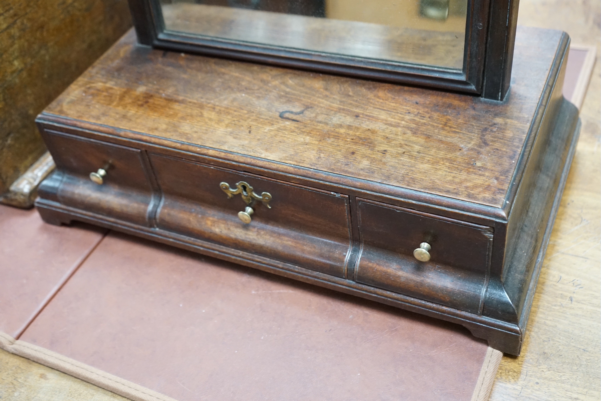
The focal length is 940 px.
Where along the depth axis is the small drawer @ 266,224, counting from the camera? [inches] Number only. 32.1
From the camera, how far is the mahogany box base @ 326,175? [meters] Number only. 0.744
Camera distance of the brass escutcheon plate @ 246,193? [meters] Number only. 0.795
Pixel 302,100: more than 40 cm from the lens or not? yep
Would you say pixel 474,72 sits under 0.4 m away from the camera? nope
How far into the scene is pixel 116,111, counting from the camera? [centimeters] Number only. 83.5
